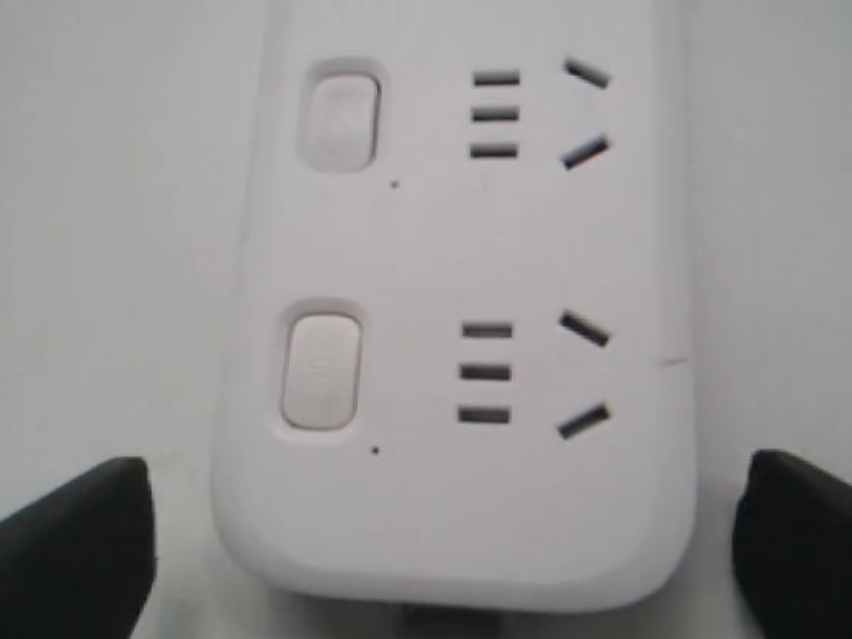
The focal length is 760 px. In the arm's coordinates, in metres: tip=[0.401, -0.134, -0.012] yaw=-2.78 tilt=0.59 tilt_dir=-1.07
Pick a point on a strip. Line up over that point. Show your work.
Strip: at (461, 480)
Spot straight below the gripper: (452, 540)
Gap right in the picture ≈ 0.002 m
Gap up in the picture ≈ 0.009 m
Picture right, in the arm's axes = (cos(yaw), sin(yaw)) = (cos(-2.78), sin(-2.78)) = (-0.935, -0.354)
Picture up, in the arm's axes = (-sin(yaw), cos(yaw)) = (0.354, -0.935)
Move = gap right × picture right + gap up × picture up = 0.002 × (-0.935, -0.354) + 0.009 × (0.354, -0.935) = (0.001, -0.009) m
Goal = tip + move = (0.401, -0.134) + (0.001, -0.009) = (0.402, -0.143) m
Distance to move = √(0.001² + (-0.009)²) = 0.009 m
Lined up before the move (within 0.02 m)? 0.009 < 0.02, so yes
